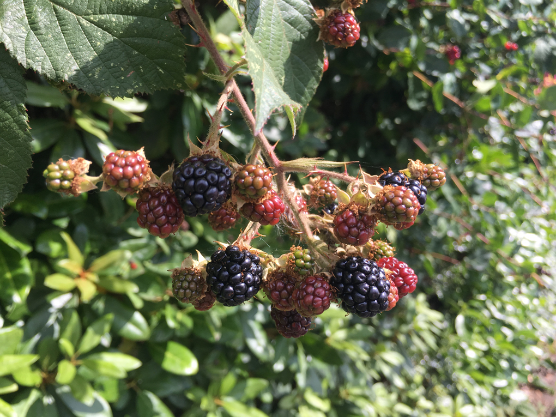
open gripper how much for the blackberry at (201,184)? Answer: 1.9 centimeters
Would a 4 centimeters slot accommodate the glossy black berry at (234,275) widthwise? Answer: Yes
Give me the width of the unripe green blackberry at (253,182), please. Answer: 1.2 centimeters
